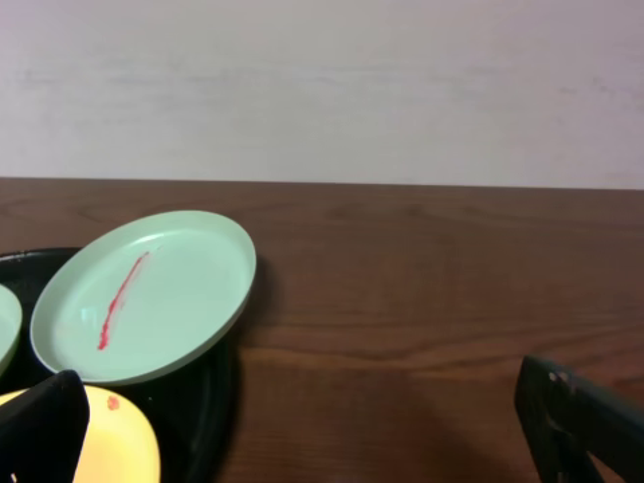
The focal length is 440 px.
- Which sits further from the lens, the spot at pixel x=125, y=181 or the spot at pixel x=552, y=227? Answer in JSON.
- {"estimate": "spot at pixel x=125, y=181"}
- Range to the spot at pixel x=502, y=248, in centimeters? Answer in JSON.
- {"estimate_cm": 47.8}
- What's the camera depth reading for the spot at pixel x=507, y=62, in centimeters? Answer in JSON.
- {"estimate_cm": 52.7}
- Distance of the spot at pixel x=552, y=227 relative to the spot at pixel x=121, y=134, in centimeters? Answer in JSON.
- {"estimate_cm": 56.0}
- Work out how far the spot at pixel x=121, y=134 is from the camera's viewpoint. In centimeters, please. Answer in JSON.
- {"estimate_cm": 58.1}
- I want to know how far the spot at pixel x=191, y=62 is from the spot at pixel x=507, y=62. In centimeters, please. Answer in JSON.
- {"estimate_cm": 38.2}
